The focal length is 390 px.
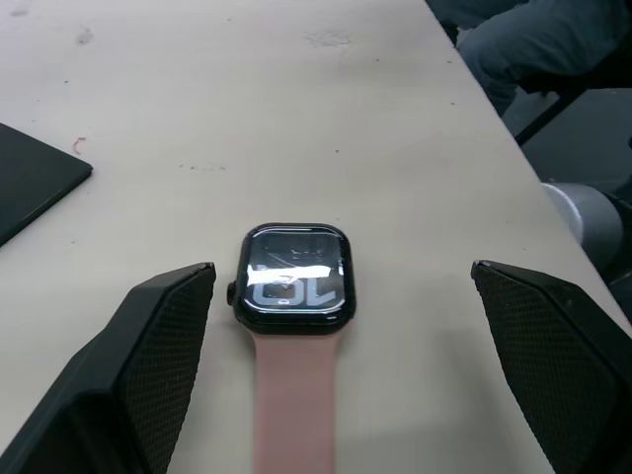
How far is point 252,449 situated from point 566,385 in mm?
71

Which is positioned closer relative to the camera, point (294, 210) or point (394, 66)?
point (294, 210)

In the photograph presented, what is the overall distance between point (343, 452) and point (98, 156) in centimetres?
15.2

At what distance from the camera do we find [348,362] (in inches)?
4.32

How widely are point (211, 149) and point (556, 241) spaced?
14.1 cm

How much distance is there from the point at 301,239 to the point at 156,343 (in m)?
0.06

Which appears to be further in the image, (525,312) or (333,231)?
(333,231)

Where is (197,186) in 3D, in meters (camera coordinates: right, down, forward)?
(-0.048, -0.019, 0.157)

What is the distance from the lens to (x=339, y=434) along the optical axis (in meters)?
0.10

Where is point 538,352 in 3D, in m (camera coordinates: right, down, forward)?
(0.043, 0.022, 0.074)

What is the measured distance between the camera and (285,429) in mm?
99

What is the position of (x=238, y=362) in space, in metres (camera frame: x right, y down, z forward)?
(-0.022, 0.036, 0.109)

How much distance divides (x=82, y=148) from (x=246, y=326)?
0.12 meters

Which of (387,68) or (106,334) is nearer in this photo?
(106,334)

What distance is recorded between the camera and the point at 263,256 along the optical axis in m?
0.12

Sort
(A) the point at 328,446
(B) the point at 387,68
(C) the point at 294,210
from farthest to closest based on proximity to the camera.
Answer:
1. (B) the point at 387,68
2. (C) the point at 294,210
3. (A) the point at 328,446

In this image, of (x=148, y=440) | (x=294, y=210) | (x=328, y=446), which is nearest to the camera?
(x=148, y=440)

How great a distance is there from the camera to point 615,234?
1.047 feet

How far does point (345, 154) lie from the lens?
0.545 feet

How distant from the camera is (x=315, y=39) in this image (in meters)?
0.23

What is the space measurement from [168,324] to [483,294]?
7.3 cm

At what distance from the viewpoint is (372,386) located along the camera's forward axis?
106mm

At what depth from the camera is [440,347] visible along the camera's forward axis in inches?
4.31
